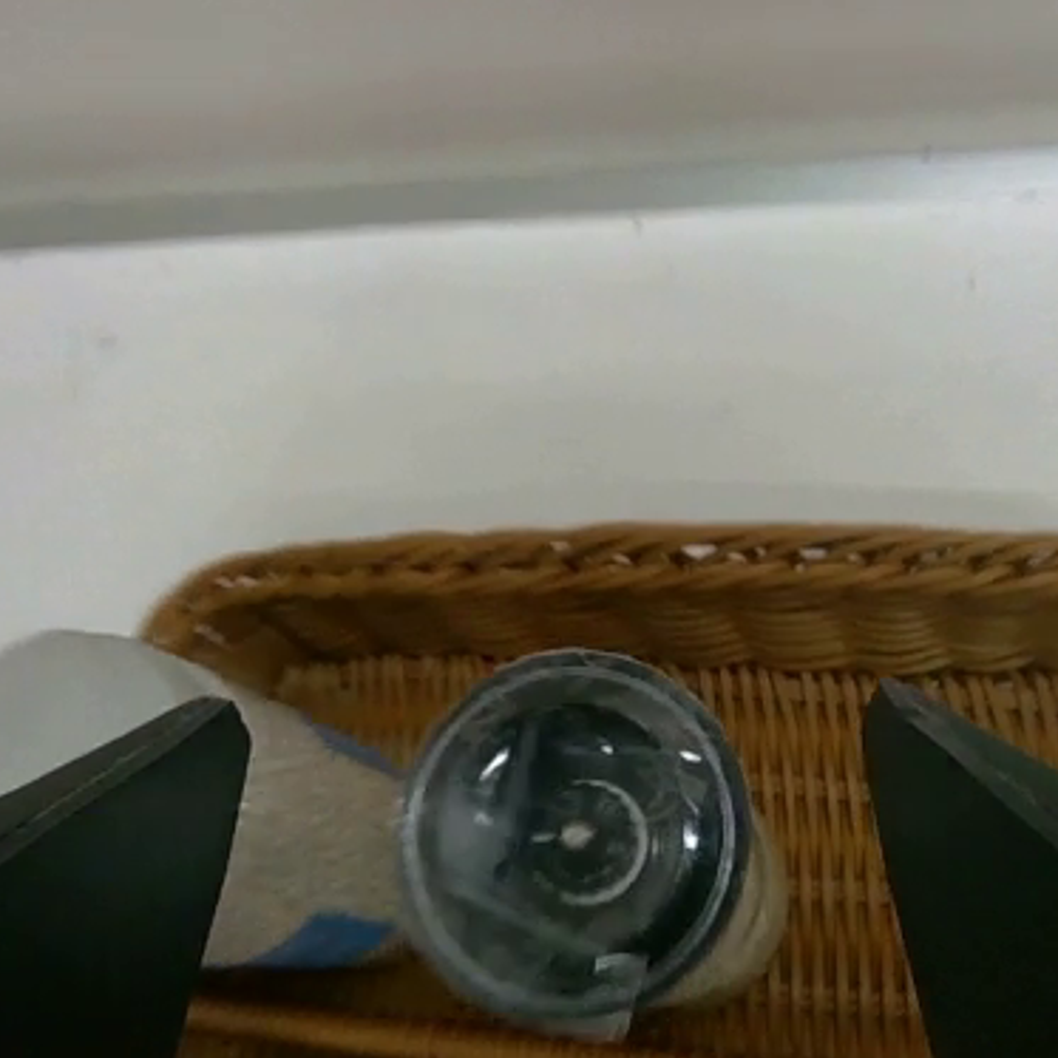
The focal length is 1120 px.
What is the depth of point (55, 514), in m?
0.41
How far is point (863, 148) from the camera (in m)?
0.40
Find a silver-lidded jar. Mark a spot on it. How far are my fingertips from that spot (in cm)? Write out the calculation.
Where the fingertips would meet: at (551, 719), depth ≈ 14.9 cm
Silver-lidded jar: at (594, 877), depth ≈ 18.5 cm
Ahead = object depth − fingertip depth = 18.5 − 14.9 = 3.6 cm
Right of the fingertips ≈ 0.6 cm
Down from the fingertips ≈ 3.1 cm
Distance = √(ahead² + right² + down²) = √(3.6² + 0.6² + 3.1²) = 4.8 cm
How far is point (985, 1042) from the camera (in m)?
0.10
